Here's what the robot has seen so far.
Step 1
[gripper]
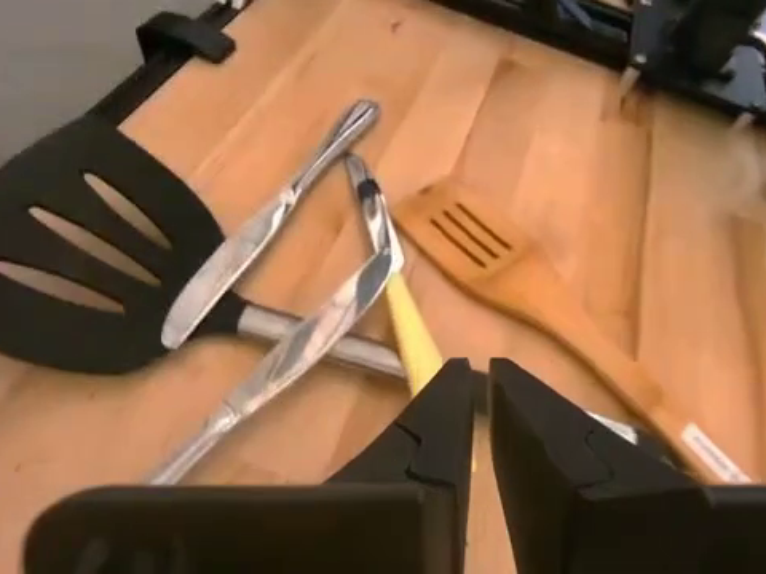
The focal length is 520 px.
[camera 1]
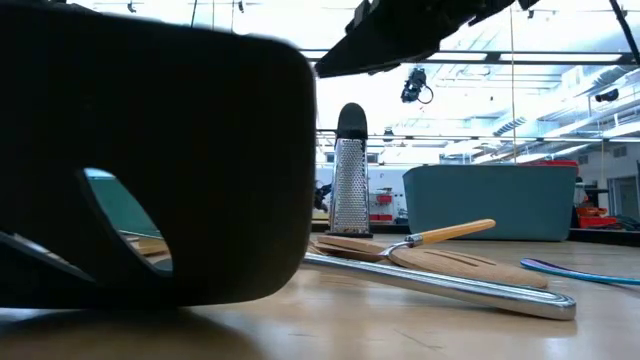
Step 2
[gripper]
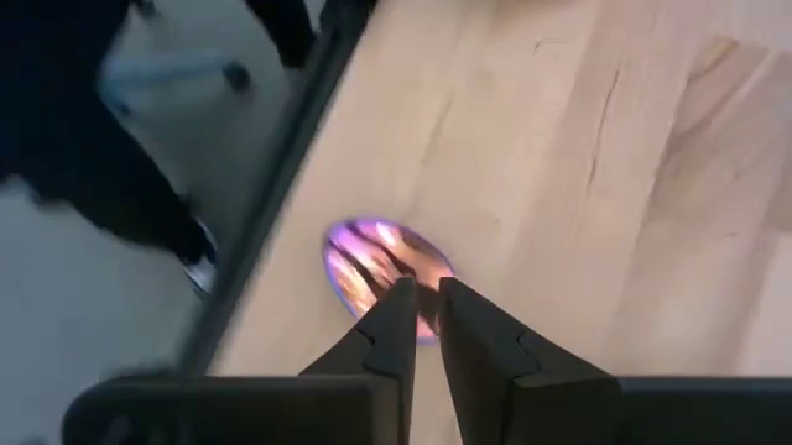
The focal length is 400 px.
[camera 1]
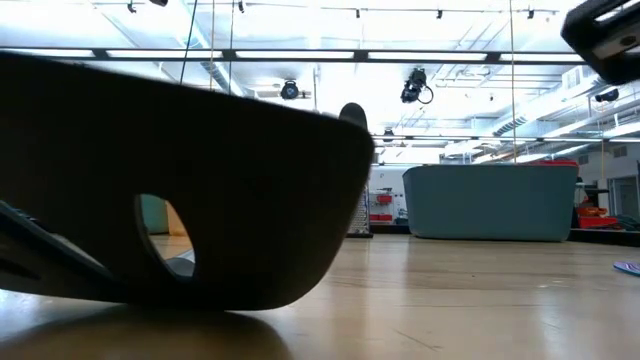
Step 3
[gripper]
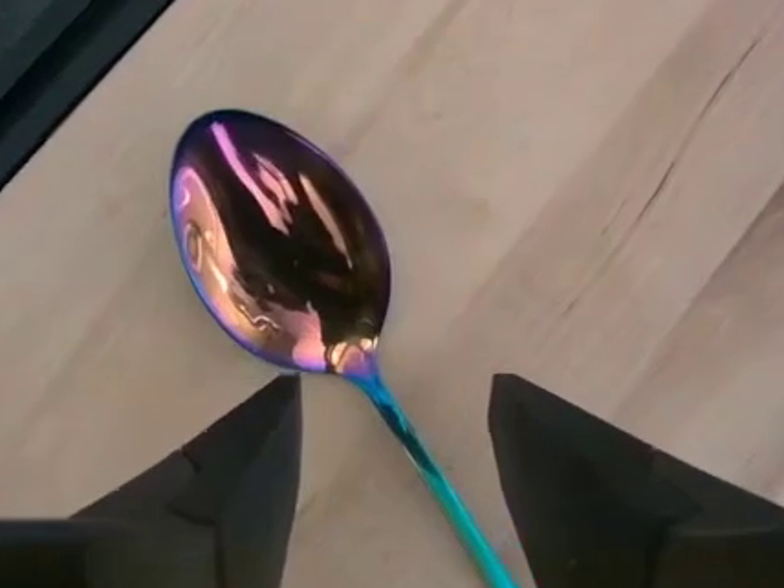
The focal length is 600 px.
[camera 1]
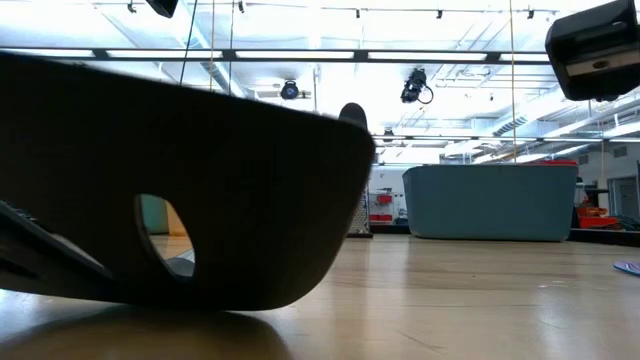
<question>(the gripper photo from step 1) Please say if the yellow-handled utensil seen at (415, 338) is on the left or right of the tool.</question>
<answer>Left.</answer>
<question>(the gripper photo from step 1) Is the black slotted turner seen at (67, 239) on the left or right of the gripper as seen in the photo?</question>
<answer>Left.</answer>
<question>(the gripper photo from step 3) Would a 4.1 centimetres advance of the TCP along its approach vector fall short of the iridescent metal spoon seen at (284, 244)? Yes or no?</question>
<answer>No.</answer>
